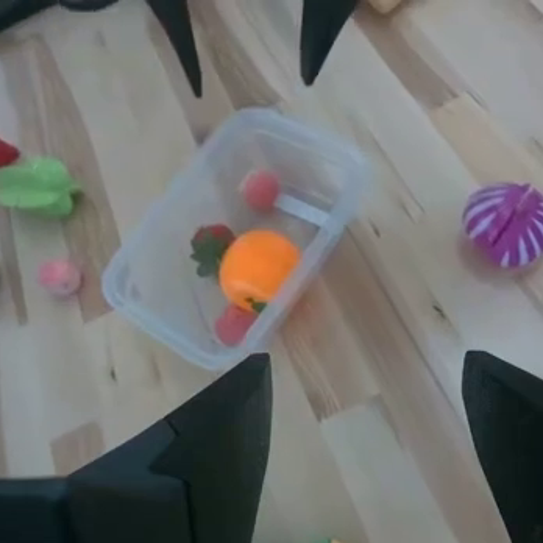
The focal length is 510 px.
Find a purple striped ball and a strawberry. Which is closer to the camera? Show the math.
Purple striped ball: pixel (507, 211), depth ≈ 30.1 cm
Strawberry: pixel (212, 239), depth ≈ 36.5 cm
Comparison: 30.1 < 36.5
Closer: purple striped ball
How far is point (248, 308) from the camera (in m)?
0.329
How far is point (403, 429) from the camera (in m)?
0.308
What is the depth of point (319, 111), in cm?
42.3
